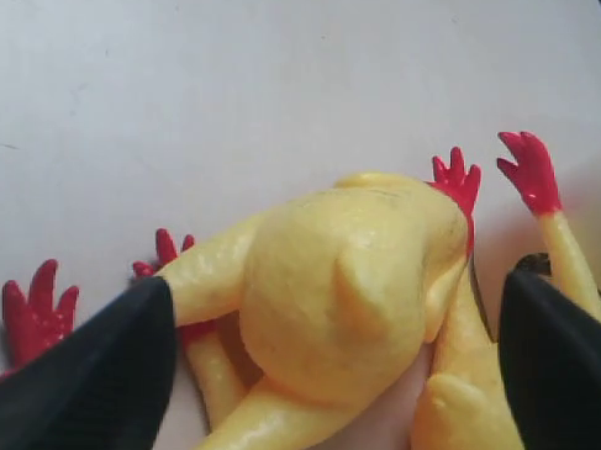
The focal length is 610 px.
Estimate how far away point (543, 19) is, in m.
0.51
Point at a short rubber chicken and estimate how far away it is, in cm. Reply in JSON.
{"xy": [338, 279], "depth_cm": 19.4}
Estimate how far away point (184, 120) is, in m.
0.28
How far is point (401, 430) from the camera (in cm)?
27.5
